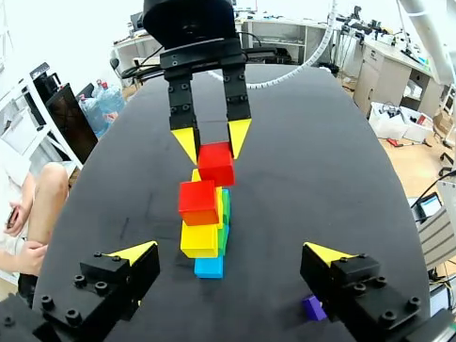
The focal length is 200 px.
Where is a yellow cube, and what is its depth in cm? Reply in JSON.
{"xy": [197, 239], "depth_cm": 16.7}
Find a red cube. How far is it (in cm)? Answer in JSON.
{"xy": [197, 203], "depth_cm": 15.9}
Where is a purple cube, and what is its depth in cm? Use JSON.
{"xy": [312, 305], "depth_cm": 16.6}
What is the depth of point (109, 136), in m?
0.437
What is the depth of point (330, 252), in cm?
8.5
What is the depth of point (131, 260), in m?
0.074
